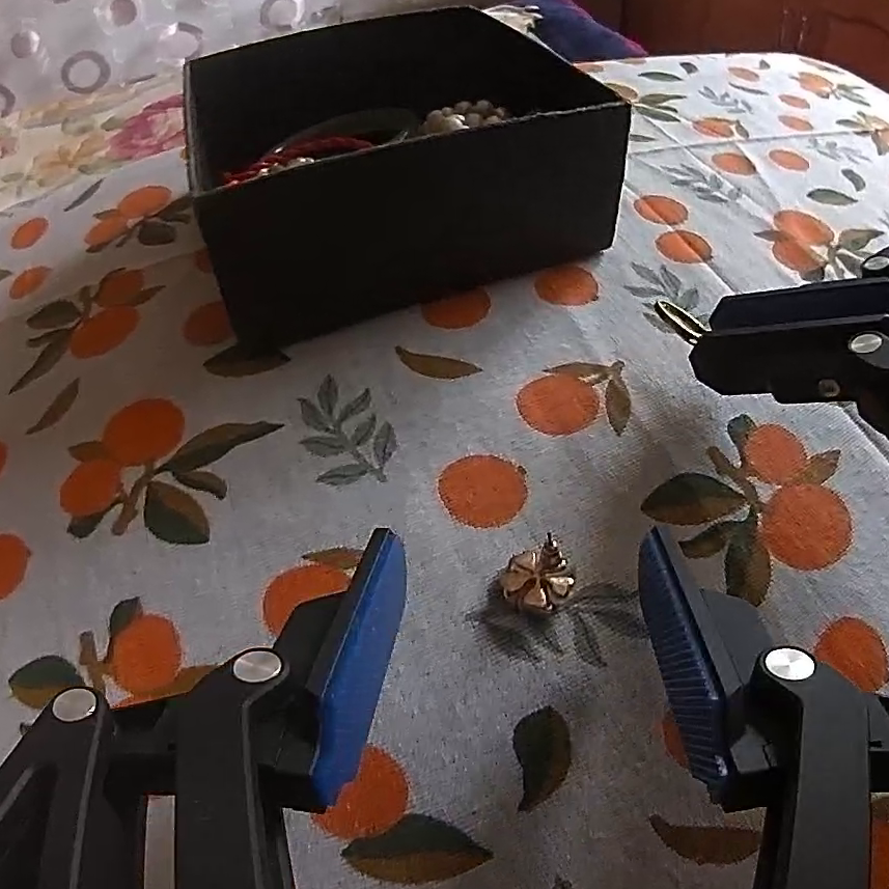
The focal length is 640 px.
i need the depth for the black box
No need to be exact. -> 17 cm.
between the wooden cabinet and the gold flower earring which is further from camera -> The wooden cabinet.
How about the gold flower earring, does it exceed 4 cm across? -> Nope.
Measure the wooden cabinet at column 837, row 1 to the gold flower earring at column 536, row 594, straight line. No need to be exact. -> 150 cm.
